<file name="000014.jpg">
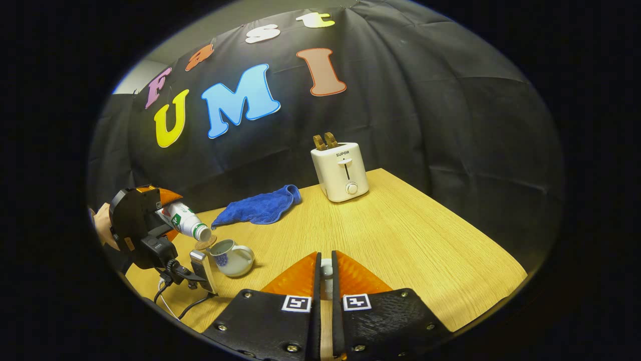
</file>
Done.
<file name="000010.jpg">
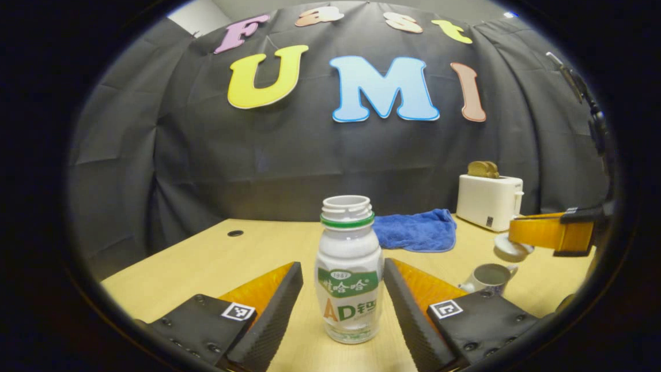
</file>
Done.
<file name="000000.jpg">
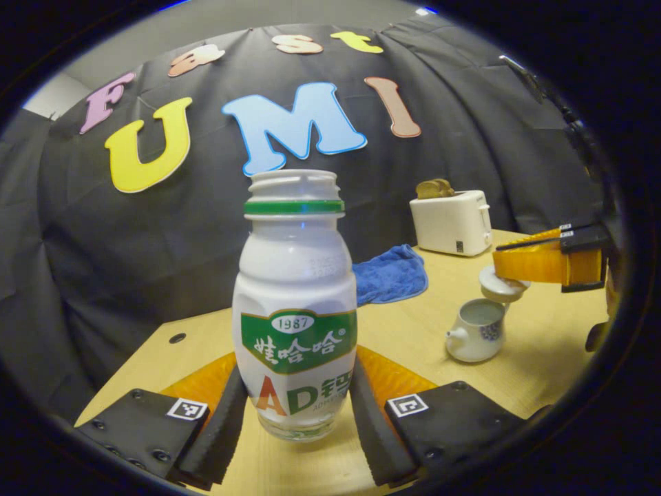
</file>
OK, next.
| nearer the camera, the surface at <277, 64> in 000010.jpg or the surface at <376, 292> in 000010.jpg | surface at <376, 292> in 000010.jpg |
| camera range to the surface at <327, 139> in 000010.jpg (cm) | 58.4 |
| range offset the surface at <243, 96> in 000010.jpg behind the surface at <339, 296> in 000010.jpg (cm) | 45.2 |
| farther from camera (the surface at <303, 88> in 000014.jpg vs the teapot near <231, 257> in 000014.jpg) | surface at <303, 88> in 000014.jpg |
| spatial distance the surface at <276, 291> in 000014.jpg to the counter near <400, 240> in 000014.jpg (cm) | 21.3 |
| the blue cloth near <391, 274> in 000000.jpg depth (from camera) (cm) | 50.4 |
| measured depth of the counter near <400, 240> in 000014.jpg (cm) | 22.2 |
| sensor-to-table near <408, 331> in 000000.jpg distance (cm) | 32.4 |
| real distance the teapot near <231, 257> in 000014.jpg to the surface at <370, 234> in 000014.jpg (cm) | 25.0 |
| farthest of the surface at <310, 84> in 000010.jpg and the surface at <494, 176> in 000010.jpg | surface at <310, 84> in 000010.jpg |
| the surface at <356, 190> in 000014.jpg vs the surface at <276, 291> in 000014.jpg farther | surface at <356, 190> in 000014.jpg |
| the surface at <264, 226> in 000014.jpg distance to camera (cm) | 42.0 |
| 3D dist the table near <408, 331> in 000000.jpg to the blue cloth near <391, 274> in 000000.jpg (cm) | 19.8 |
